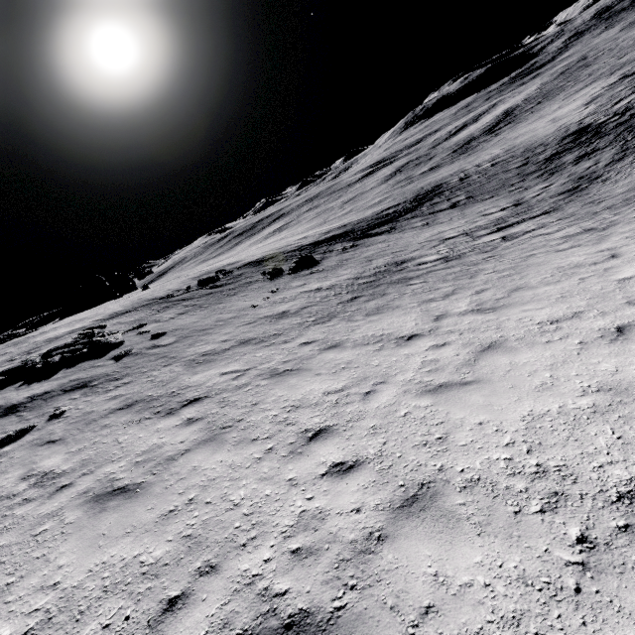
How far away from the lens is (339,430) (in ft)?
17.9

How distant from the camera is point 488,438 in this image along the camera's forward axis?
4277 mm

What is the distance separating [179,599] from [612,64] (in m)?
70.9

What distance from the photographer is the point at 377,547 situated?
3271 mm

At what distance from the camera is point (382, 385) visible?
655 cm

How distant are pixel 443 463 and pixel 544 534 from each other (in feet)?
4.09

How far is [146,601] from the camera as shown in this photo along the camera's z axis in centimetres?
341

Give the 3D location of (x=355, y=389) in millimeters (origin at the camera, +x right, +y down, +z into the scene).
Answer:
(802, 1511, 6668)

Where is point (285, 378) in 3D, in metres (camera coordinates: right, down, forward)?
(-0.82, 1.55, 8.05)

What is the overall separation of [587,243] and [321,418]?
41.3ft

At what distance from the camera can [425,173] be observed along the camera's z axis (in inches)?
1875

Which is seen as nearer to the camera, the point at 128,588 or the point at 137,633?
the point at 137,633

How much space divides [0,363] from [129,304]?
9.33 metres

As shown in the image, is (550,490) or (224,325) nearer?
(550,490)

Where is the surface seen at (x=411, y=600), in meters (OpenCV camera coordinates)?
(0.81, 2.44, 2.73)

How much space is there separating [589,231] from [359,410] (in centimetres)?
1371

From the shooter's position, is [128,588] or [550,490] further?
[128,588]

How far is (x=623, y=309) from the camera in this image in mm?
6590

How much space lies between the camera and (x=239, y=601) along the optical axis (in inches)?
124

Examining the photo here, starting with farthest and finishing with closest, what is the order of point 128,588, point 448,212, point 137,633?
1. point 448,212
2. point 128,588
3. point 137,633

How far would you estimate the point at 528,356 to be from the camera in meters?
5.95

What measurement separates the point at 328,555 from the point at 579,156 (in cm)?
3259

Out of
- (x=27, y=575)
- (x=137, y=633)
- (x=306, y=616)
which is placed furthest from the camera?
(x=27, y=575)
